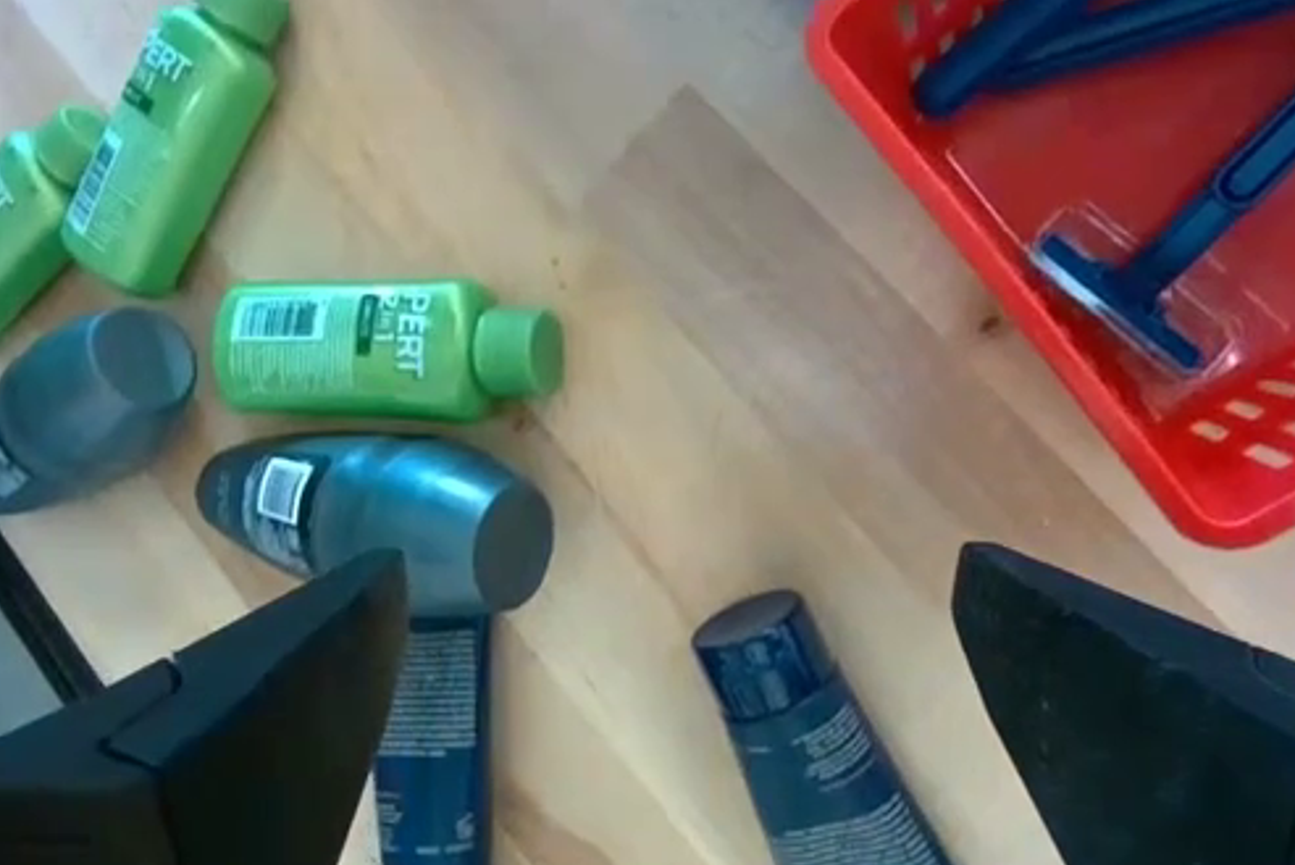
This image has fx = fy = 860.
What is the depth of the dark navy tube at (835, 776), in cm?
20.0
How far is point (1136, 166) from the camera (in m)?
0.178
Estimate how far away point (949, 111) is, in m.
0.179
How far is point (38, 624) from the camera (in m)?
0.300
